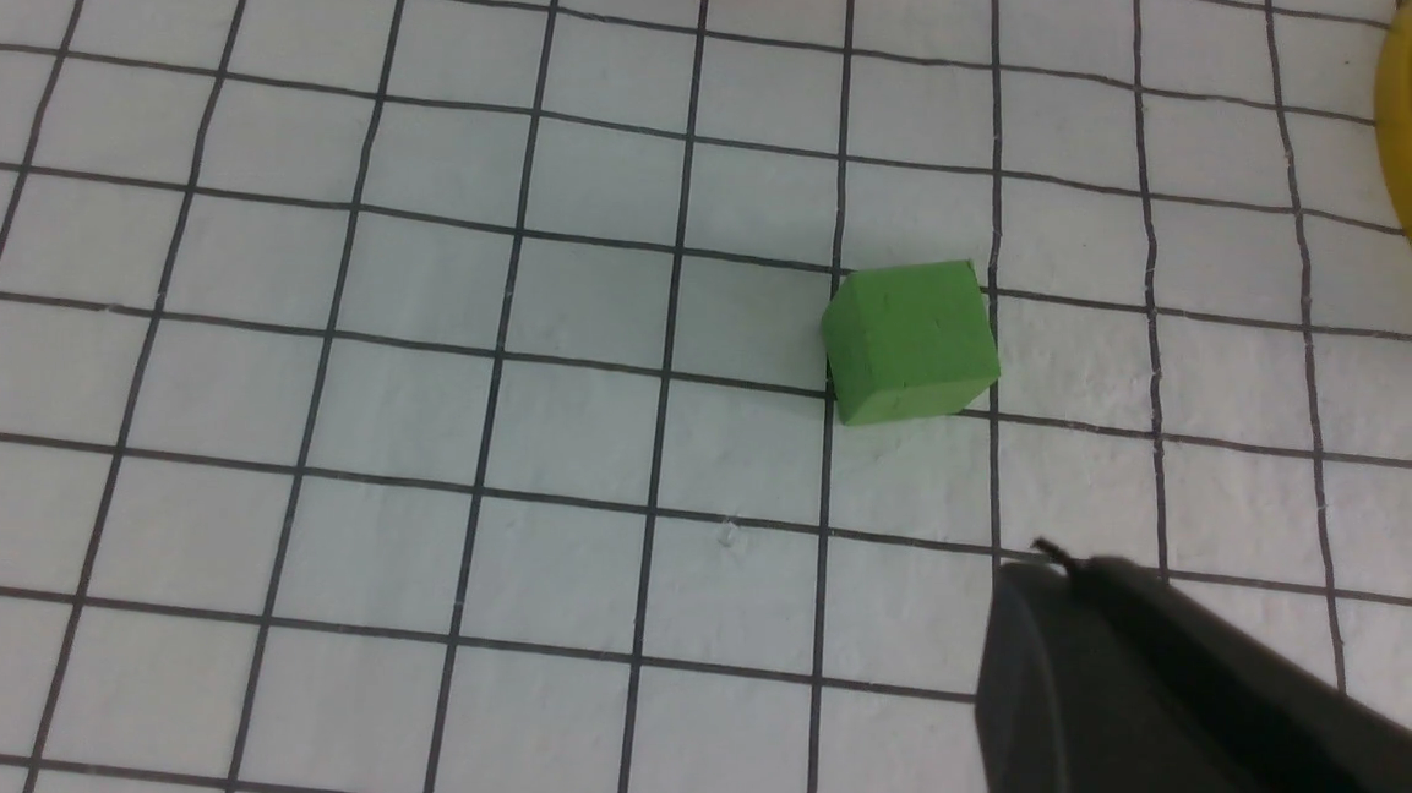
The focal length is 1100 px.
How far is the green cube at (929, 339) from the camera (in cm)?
30.0
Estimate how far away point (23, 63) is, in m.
0.334
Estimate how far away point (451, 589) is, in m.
0.291
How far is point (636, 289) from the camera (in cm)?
32.5
